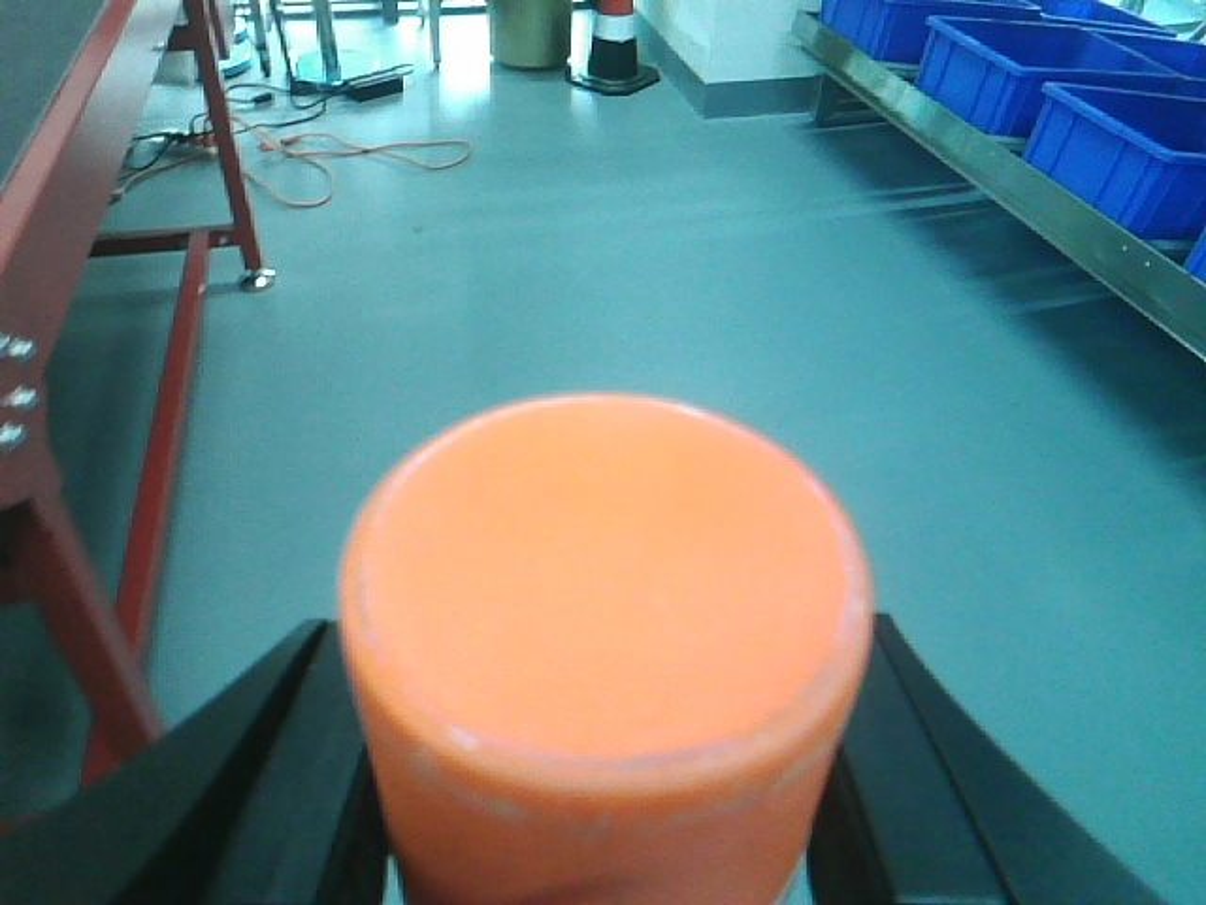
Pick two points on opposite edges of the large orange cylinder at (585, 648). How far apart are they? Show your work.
True size: about 4.6 cm
Edges: (343, 648), (869, 648)
Size in the image = 869 - 343 = 526 px
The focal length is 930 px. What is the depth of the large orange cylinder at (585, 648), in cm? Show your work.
Distance = focal length * true size / size in the image = 930 * 4.6 / 526 = 8.1 cm
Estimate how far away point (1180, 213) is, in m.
1.67
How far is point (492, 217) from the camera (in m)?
2.37
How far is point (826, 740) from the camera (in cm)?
8.1
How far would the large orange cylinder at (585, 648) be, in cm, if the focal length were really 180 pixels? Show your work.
Distance = focal length * true size / size in the image = 180 * 4.6 / 526 = 1.6 cm
